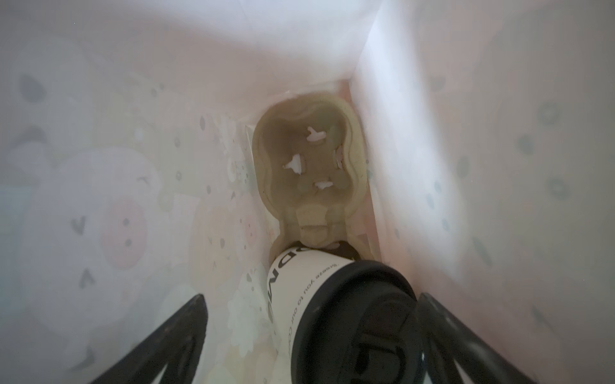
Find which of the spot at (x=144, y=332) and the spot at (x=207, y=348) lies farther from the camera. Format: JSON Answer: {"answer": "spot at (x=207, y=348)"}
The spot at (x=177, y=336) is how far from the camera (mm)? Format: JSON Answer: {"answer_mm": 75}
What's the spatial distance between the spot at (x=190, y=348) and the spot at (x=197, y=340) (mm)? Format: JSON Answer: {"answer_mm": 4}
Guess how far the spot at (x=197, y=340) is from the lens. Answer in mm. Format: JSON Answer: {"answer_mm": 87}
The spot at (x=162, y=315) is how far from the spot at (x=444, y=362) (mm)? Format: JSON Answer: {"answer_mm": 127}
